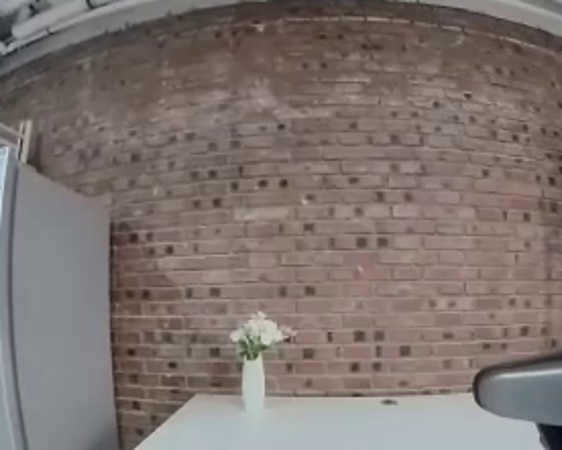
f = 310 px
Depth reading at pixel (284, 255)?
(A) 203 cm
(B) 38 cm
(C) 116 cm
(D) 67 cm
C
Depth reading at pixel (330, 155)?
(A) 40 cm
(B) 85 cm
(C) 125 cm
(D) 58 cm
C
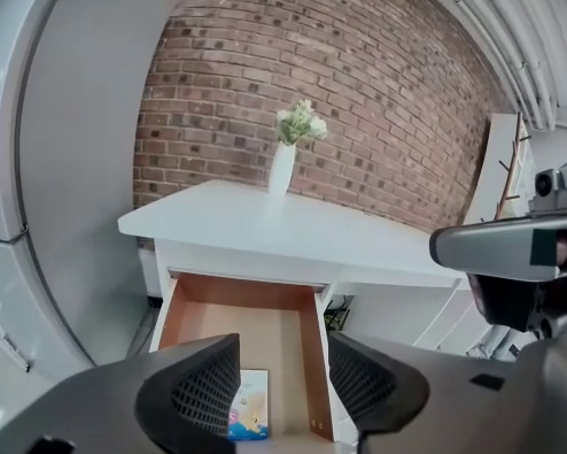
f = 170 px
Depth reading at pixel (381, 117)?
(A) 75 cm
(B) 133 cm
A
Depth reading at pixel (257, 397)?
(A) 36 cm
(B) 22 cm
B
